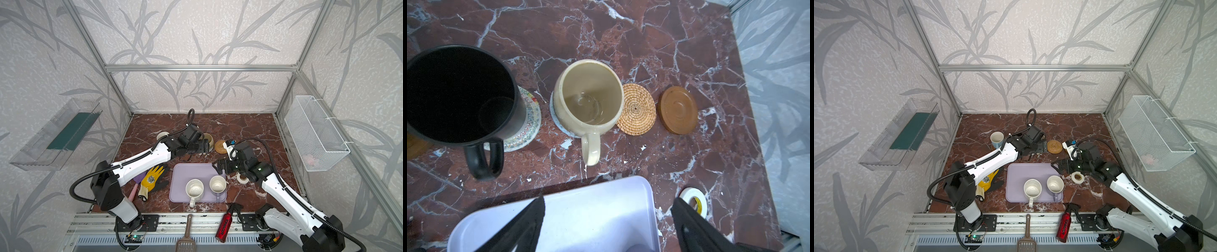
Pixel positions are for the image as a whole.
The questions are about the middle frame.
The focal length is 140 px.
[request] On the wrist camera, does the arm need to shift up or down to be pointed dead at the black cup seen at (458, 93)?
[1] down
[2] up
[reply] [2]
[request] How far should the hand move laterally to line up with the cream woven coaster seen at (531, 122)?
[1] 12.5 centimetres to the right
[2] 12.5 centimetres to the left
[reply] [2]
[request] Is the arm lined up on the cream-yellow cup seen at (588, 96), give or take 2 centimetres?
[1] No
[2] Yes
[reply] [1]
